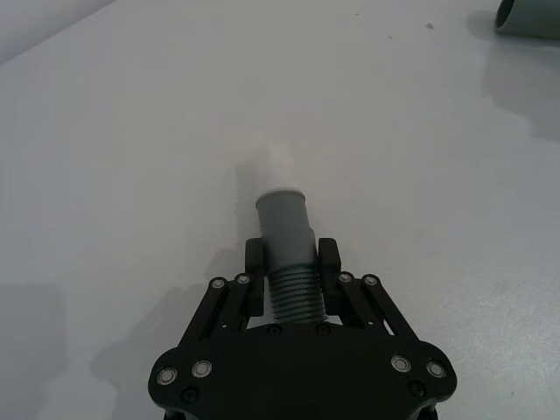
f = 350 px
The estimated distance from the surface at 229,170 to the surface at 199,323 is 4 in.
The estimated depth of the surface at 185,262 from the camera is 7 in.
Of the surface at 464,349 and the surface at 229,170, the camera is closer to the surface at 464,349.
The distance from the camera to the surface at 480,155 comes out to 8 in.
